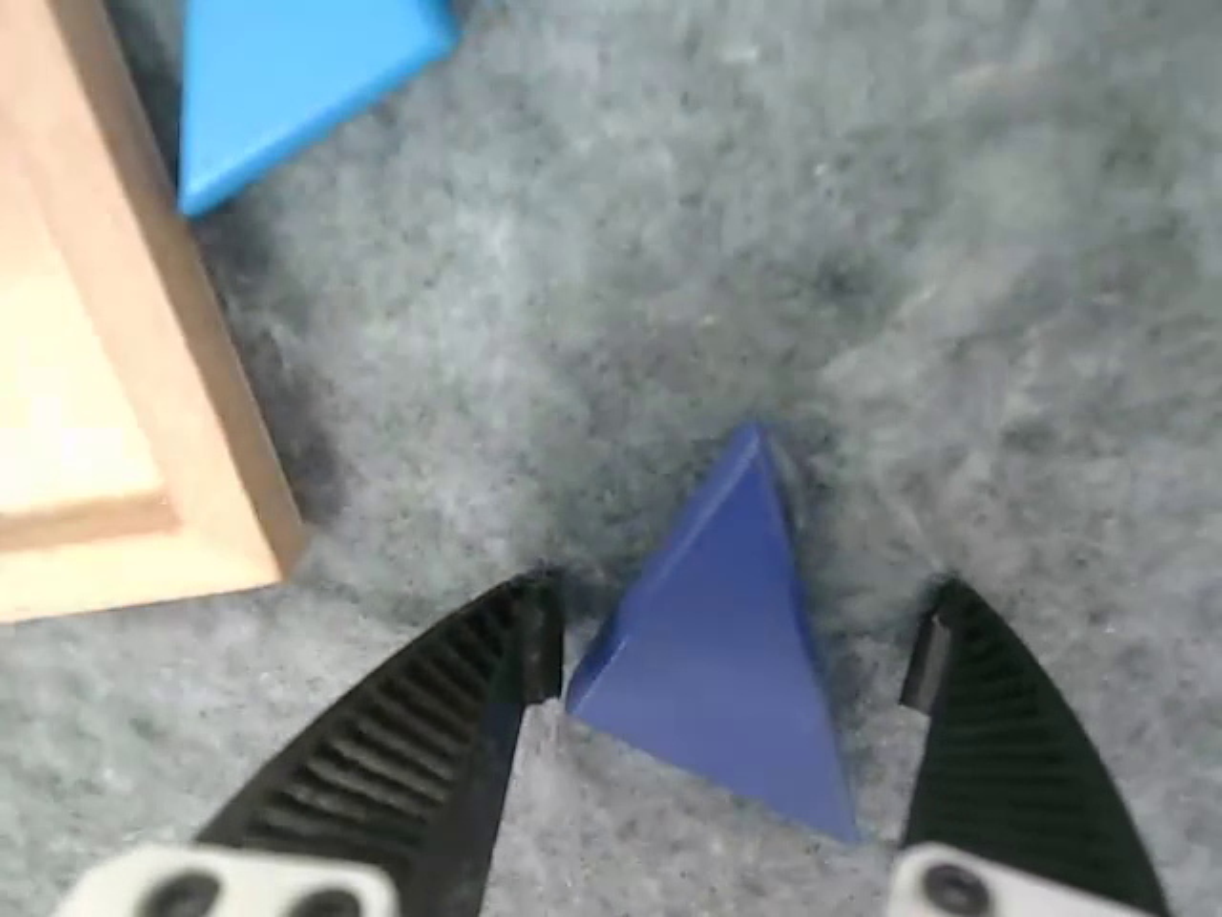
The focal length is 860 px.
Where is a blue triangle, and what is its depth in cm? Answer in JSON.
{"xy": [697, 673], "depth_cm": 12.2}
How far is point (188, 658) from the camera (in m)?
0.128
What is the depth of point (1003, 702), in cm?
9.8
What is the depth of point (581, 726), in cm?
13.2
